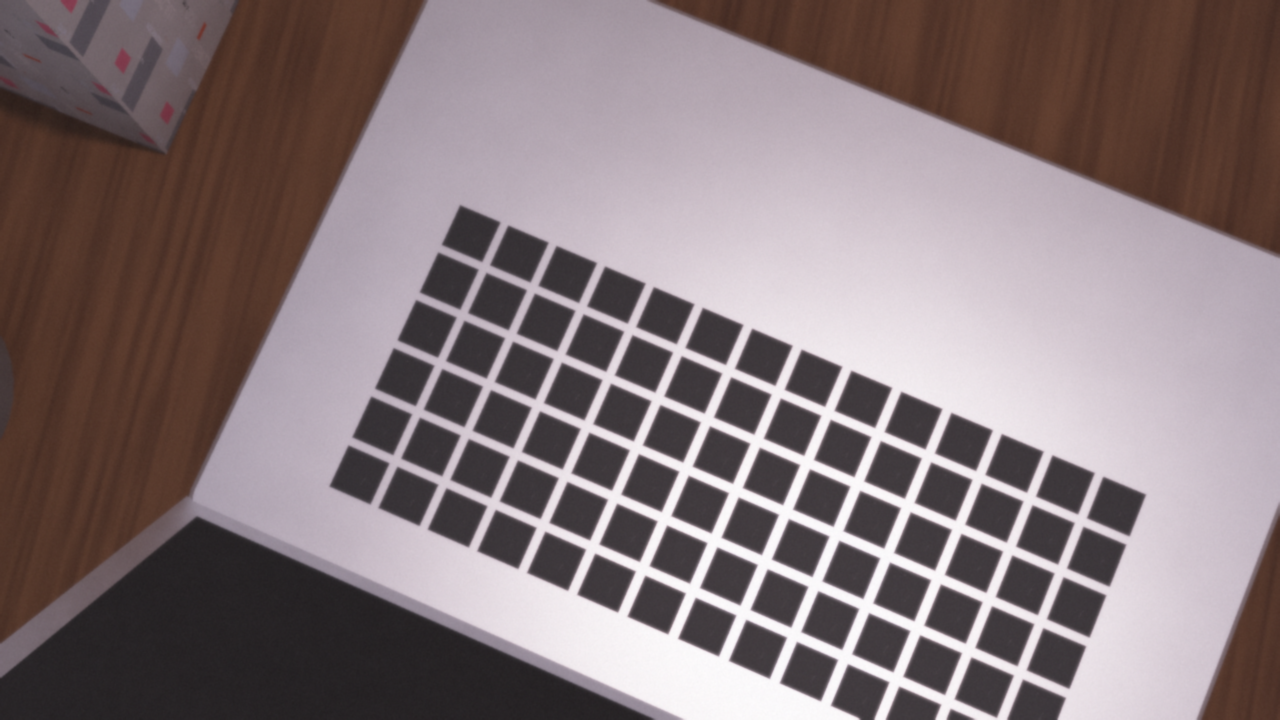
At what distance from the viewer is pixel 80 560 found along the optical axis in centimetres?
69.8

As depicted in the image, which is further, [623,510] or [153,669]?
[623,510]

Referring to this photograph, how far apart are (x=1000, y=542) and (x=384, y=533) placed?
215 mm

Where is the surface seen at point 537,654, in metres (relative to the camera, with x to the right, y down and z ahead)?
(-0.035, 0.102, 0.676)

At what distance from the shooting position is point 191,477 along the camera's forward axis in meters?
0.70

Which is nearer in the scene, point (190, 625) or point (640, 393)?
point (190, 625)

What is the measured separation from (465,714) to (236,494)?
0.415 feet

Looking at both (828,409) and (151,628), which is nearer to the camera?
(151,628)

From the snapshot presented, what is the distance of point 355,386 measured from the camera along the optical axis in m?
0.69

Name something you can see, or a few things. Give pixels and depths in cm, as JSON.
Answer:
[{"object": "laptop", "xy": [701, 418], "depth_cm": 69.0}]

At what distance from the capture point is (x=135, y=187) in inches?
28.43

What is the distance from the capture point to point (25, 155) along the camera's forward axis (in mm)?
725

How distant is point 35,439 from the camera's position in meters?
0.71

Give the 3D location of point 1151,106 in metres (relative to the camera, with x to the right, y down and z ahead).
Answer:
(0.188, -0.093, 0.720)

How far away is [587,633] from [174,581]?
5.56 inches

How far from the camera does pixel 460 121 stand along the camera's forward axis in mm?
712

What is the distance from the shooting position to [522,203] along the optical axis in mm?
706

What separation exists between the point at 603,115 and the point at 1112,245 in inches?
7.42
